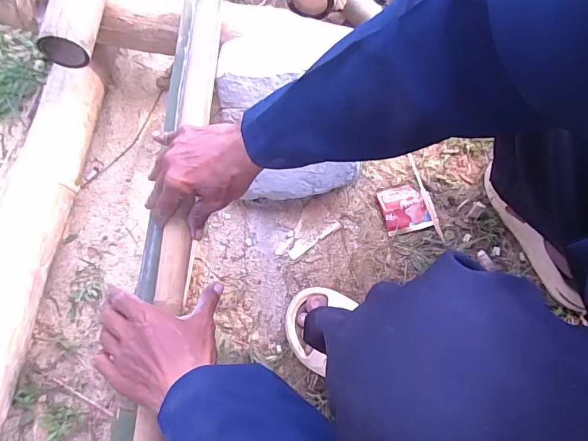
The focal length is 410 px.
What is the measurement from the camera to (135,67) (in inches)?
29.29

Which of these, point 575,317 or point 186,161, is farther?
point 575,317

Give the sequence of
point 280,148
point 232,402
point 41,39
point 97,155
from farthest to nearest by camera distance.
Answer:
point 97,155
point 41,39
point 280,148
point 232,402

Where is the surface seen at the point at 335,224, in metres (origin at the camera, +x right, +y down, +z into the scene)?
(0.068, 0.007, 0.656)

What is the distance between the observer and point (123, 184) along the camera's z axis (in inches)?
26.48

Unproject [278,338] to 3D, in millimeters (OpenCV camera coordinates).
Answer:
(-24, 177, 610)

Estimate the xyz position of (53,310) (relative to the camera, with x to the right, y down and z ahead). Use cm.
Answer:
(-36.3, 13.5, 61.5)

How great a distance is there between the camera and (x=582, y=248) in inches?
15.16

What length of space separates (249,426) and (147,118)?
0.576m

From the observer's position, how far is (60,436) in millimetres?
550

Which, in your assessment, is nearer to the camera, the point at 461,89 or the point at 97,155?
the point at 461,89

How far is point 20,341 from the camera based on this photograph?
0.521 metres

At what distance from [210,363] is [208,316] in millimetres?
52

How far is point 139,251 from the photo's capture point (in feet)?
2.093

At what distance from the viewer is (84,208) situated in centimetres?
65.5

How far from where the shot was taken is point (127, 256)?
636 millimetres

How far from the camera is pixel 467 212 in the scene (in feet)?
2.193

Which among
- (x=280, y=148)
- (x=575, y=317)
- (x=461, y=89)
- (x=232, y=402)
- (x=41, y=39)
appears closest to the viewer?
(x=461, y=89)

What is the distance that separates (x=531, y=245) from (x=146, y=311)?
0.561 metres

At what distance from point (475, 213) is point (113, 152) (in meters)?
0.613

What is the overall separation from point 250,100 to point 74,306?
402mm

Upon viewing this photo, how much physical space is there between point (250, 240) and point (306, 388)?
235 millimetres

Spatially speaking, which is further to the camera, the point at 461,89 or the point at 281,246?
the point at 281,246
